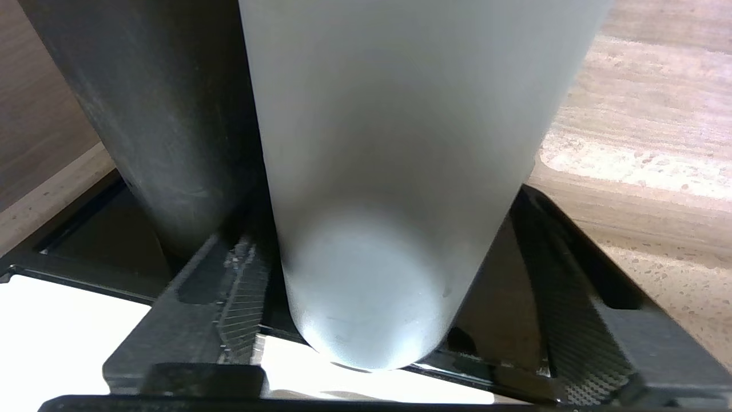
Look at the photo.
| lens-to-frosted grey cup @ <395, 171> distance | 2.4 in. |
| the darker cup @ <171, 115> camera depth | 3.9 in. |
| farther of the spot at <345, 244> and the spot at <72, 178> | The spot at <72, 178>. |
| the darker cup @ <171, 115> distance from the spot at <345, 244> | 2.4 in. |
